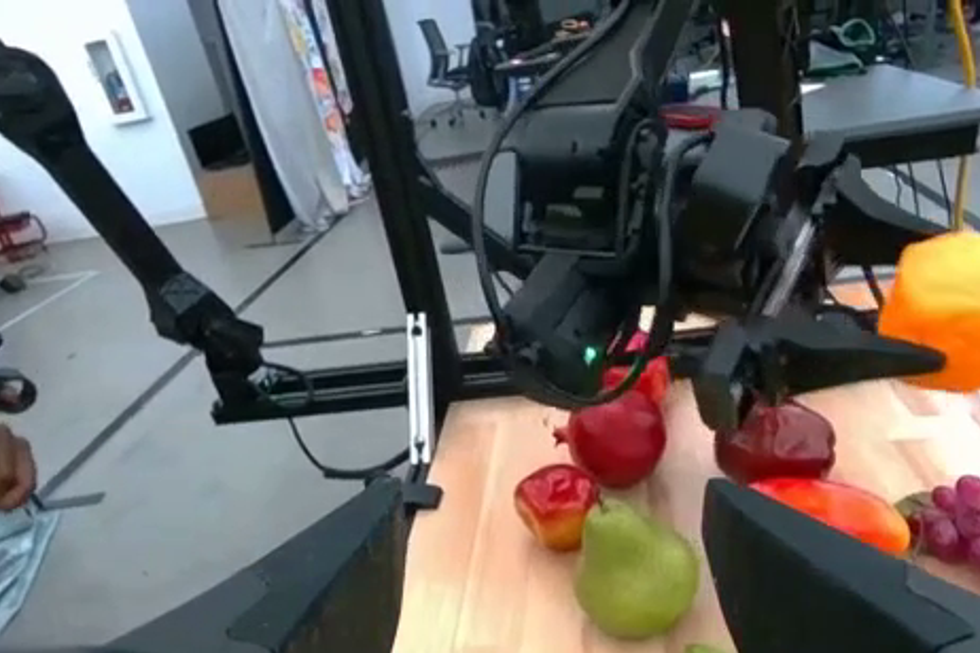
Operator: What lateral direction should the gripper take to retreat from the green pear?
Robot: left
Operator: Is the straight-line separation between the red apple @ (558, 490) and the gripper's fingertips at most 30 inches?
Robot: yes
